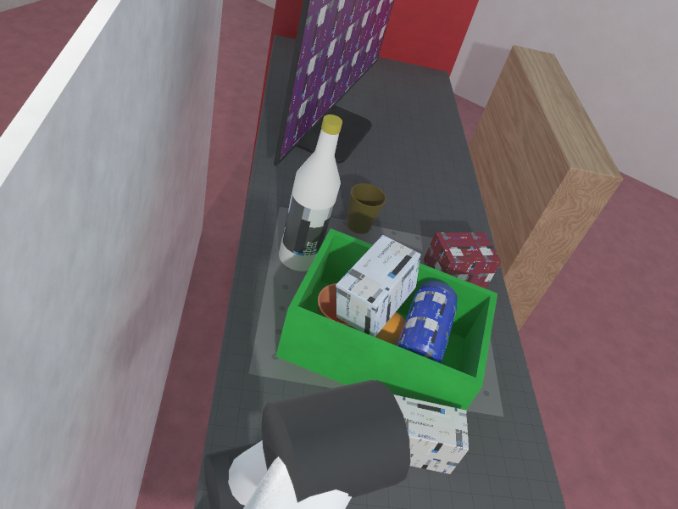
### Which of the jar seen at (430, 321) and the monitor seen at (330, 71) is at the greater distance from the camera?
The monitor.

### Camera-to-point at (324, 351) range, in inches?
Around 36.3 inches.

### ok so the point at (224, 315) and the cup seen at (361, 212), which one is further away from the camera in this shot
The point at (224, 315).

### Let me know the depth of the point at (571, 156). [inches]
Around 70.8 inches.

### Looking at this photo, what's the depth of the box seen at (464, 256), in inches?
Around 44.2 inches.

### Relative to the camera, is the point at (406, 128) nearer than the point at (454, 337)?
Nope.

